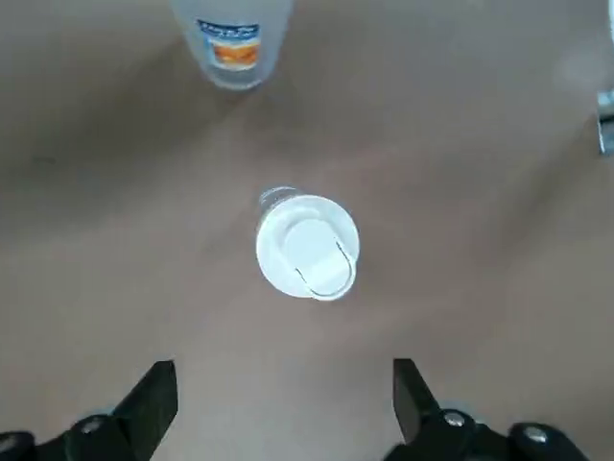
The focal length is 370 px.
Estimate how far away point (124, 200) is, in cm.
40.6
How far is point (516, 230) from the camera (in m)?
0.484
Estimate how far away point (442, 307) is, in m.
0.483
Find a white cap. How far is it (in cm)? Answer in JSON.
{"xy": [308, 245], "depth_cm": 18.1}
